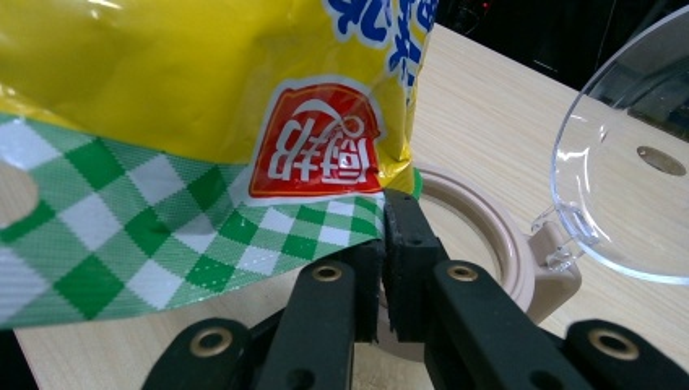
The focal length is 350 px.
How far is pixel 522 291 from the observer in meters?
0.116

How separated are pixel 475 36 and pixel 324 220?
6.600 feet

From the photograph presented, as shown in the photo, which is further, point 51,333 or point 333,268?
point 51,333

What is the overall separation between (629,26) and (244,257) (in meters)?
1.815

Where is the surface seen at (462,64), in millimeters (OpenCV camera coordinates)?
(159, -176, 469)

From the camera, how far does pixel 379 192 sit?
0.101 metres

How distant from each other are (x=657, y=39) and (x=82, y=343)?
261 millimetres

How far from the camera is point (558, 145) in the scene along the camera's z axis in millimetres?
131

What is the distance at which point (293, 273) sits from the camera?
0.695 ft

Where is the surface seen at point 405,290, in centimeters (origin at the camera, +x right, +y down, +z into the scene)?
(1.4, 2.1, 7.7)

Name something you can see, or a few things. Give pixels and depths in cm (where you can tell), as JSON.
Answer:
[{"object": "round beige container", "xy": [488, 220], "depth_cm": 14.0}, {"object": "bag", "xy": [163, 80]}]

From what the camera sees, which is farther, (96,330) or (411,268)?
(96,330)

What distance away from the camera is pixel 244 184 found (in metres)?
0.080

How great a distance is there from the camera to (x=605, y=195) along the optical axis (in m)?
0.124

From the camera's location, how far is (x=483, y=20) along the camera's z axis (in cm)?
173.6

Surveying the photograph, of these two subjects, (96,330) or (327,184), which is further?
(96,330)

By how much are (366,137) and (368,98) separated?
1.1 cm

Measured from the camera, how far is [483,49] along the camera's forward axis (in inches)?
20.62
